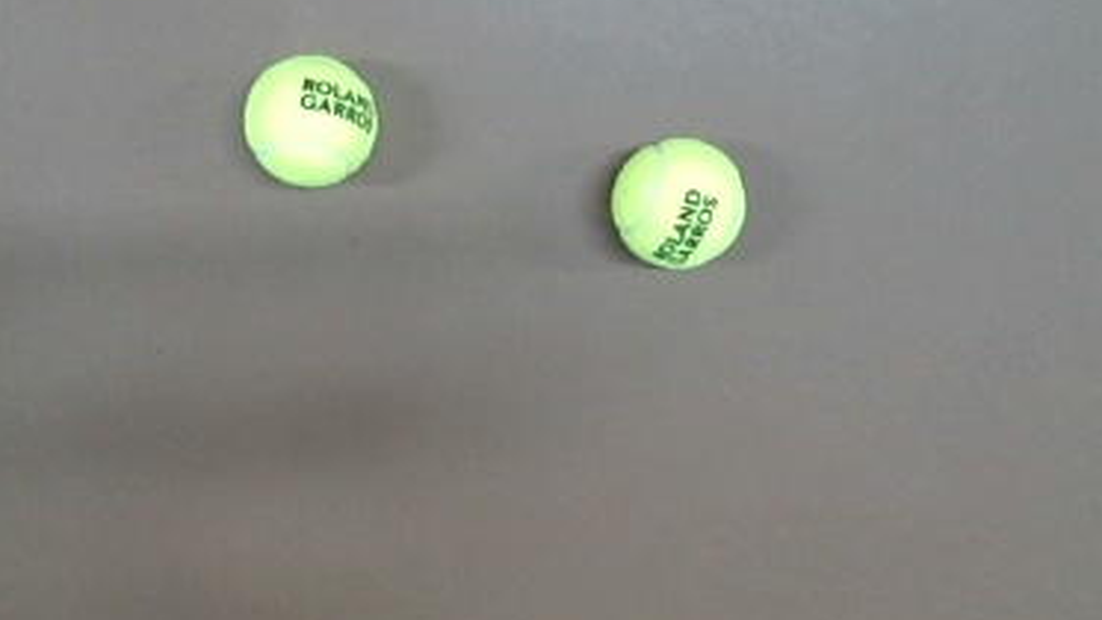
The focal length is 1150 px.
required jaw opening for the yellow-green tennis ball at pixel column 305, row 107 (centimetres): 6.5
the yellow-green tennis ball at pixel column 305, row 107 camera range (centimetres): 56.7
